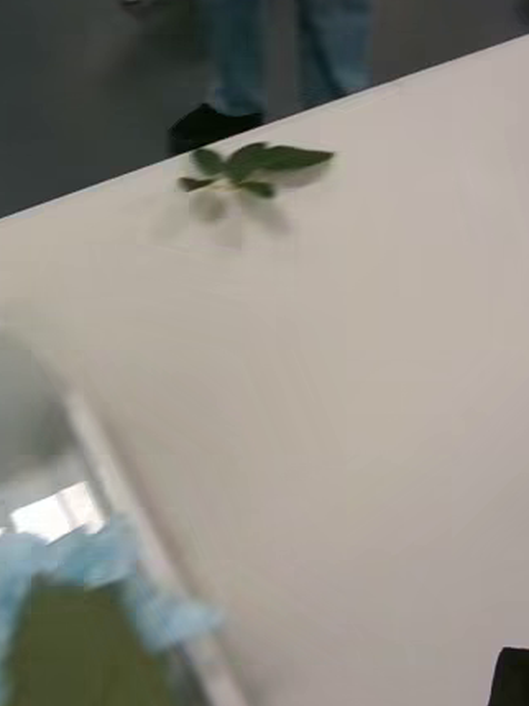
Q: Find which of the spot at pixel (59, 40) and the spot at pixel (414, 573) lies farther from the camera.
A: spot at pixel (59, 40)
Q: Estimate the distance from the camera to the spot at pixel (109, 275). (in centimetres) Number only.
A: 49.0
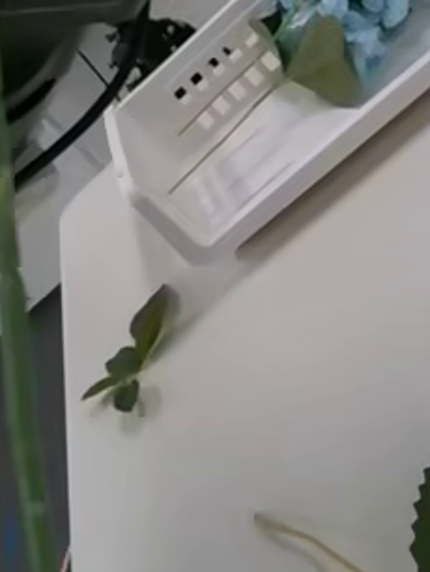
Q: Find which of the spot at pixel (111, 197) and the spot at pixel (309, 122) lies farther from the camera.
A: spot at pixel (111, 197)
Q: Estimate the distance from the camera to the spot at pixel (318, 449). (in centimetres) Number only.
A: 48.7
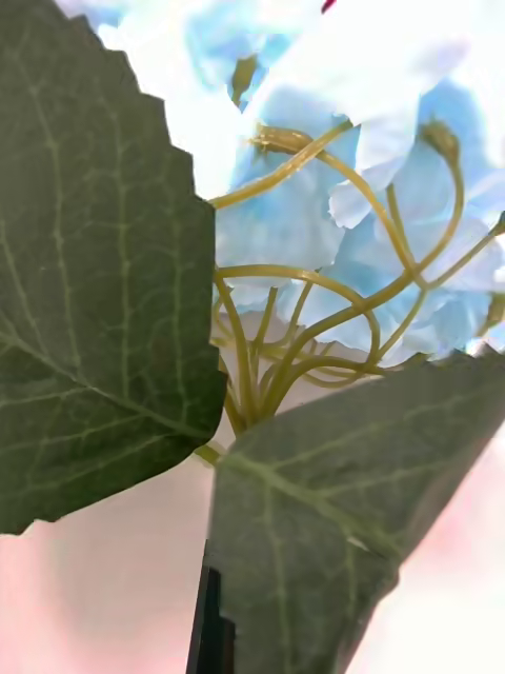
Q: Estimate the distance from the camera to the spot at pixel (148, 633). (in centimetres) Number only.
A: 15.2
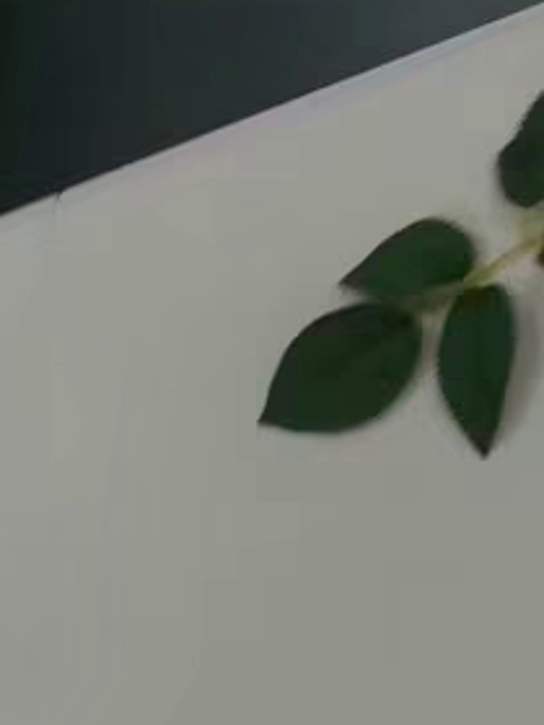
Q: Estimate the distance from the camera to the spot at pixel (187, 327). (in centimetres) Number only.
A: 44.4
